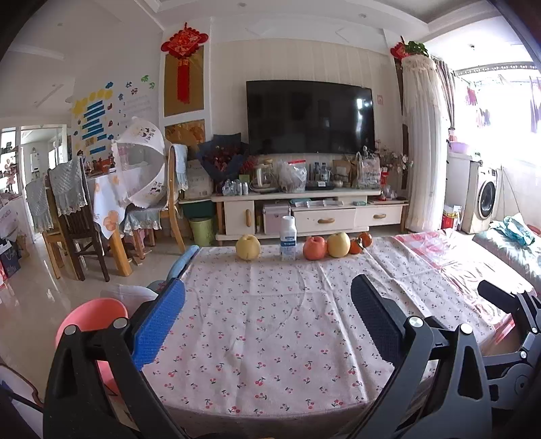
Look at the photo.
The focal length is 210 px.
Query: At which pixel can you see a desk, and how far away, in feet?
Result: (271, 338), 1 ft
